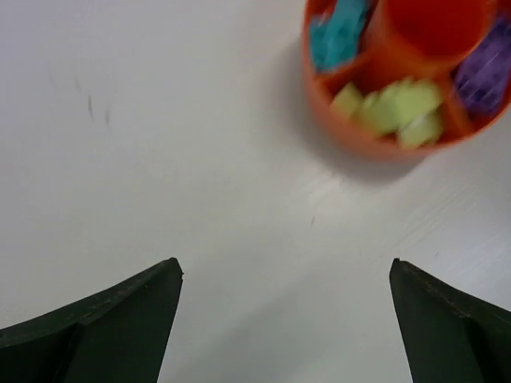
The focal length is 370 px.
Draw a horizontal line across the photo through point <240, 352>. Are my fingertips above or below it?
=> Above
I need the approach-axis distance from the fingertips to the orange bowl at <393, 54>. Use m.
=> 0.131m
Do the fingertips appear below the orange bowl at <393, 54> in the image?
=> Yes
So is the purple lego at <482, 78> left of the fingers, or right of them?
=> Right
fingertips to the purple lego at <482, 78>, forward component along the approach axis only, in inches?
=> 5.6in
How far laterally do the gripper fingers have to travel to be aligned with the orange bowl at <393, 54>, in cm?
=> Right 6.3cm
